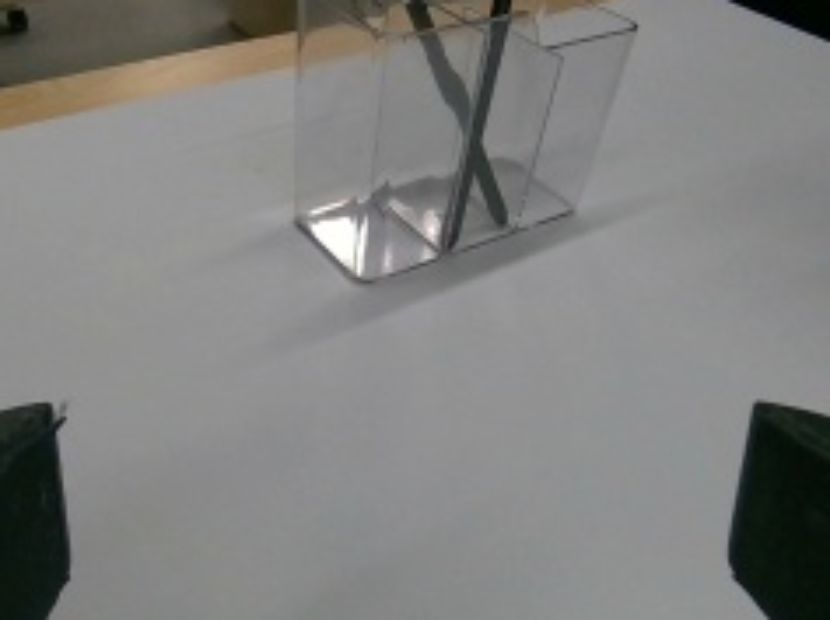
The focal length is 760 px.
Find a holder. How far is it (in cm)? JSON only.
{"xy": [457, 96], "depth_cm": 27.1}
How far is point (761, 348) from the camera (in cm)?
29.9
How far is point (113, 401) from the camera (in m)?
0.26
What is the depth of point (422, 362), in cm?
28.4
